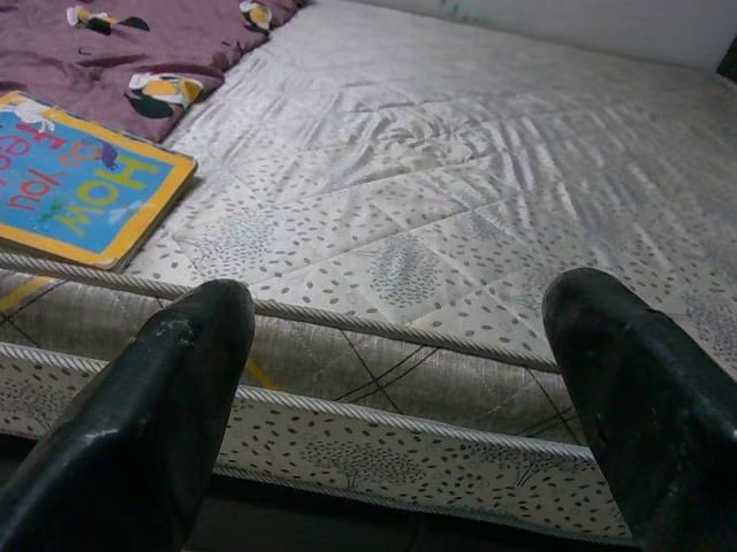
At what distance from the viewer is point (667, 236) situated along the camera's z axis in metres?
0.55

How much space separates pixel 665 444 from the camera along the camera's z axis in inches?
2.46

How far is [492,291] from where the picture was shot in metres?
0.42

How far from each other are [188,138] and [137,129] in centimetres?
6.1

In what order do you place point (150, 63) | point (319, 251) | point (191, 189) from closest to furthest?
point (319, 251), point (191, 189), point (150, 63)

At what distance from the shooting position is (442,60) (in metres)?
1.00

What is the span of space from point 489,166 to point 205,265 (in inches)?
15.75

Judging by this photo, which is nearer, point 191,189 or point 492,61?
point 191,189

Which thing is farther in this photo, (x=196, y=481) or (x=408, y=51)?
(x=408, y=51)

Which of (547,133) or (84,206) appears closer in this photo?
(84,206)

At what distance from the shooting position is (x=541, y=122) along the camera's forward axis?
2.618 feet

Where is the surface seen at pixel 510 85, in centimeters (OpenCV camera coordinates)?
(27.8, -38.2, 94.3)

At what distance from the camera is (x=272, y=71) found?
779 millimetres

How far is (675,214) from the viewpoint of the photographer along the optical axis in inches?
23.80

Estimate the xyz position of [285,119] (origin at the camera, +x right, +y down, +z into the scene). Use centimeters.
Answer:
(-12.0, -21.4, 64.2)

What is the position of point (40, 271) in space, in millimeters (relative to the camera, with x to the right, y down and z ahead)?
(-250, -3, 353)

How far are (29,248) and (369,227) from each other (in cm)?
28.2

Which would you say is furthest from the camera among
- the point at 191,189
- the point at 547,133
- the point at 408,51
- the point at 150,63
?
the point at 408,51

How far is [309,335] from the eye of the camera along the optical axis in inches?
14.03

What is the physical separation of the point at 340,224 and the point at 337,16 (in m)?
0.92

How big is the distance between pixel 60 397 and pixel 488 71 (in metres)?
0.95

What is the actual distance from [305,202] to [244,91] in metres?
0.32

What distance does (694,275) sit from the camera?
49.4 centimetres
